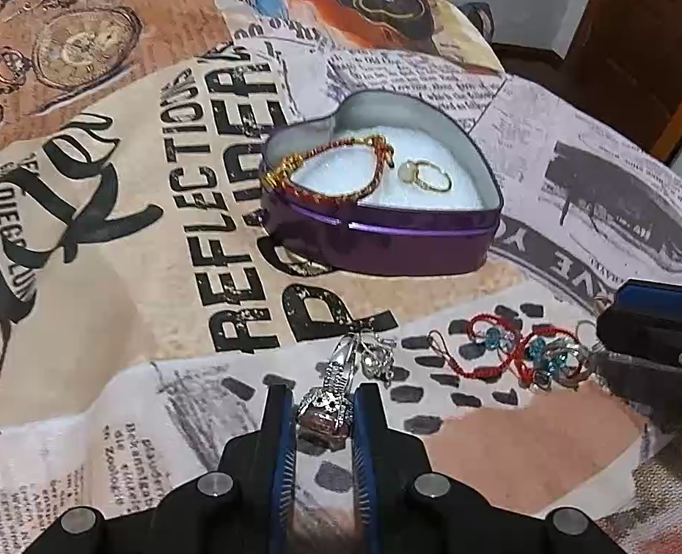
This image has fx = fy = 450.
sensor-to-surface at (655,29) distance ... 132 centimetres
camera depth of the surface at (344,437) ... 13 centimetres
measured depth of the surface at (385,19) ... 57 centimetres
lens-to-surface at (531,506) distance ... 11 centimetres
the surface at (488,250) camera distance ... 19 centimetres
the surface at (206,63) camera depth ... 26 centimetres
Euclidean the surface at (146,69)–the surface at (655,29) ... 195 centimetres
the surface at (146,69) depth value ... 38 centimetres
